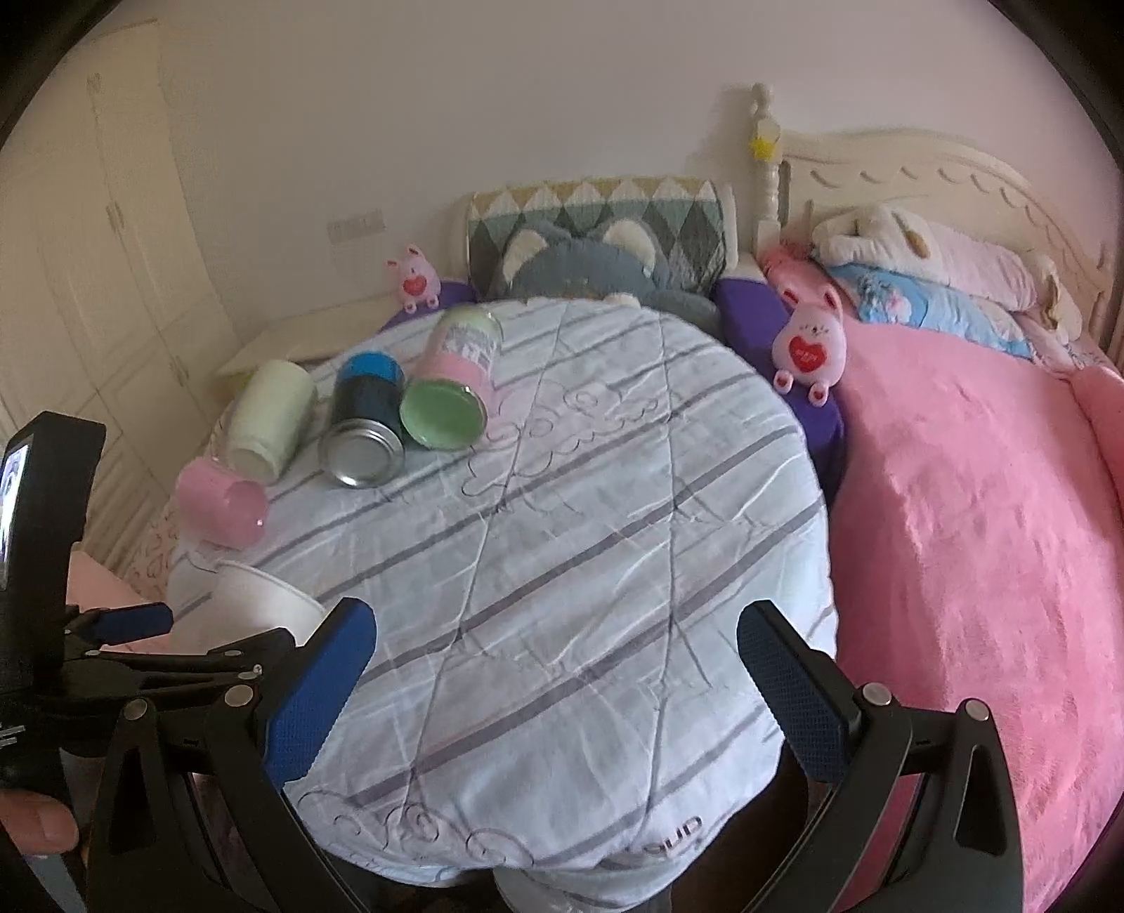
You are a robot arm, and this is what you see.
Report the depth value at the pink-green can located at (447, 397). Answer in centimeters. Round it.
29 cm

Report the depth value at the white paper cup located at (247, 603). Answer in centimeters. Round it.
17 cm

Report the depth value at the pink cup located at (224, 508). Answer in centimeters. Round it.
25 cm

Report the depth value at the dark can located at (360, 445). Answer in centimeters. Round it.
28 cm

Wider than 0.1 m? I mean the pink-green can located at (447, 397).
No

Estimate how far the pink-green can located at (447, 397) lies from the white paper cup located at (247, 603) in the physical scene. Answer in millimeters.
189 mm

